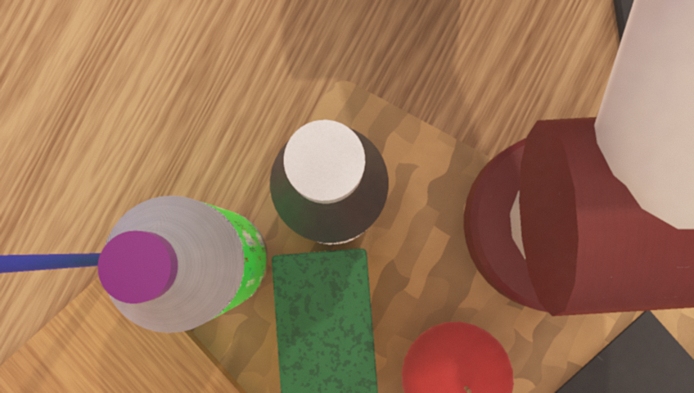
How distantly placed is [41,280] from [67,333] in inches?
1.79

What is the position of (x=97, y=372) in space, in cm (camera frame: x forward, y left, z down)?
(46.5, 16.6, 11.7)

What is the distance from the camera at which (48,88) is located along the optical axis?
494mm

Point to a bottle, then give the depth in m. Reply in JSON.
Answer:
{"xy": [181, 263], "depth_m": 0.310}

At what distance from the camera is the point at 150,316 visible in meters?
0.33

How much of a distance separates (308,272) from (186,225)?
13.5 centimetres

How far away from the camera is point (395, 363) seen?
0.48m

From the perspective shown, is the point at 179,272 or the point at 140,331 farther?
the point at 140,331

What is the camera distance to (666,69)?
9.45 inches

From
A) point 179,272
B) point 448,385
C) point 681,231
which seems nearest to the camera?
point 681,231

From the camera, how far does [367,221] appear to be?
34.2cm

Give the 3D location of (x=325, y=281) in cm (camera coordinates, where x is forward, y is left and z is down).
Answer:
(44.6, 1.4, 5.4)

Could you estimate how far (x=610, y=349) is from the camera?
479 millimetres

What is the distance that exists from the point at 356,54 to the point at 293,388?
0.764 ft

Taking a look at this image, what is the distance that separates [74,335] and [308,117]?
21.6cm

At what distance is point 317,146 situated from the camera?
0.26 meters

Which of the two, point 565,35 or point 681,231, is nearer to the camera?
point 681,231

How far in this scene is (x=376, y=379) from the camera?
1.450ft
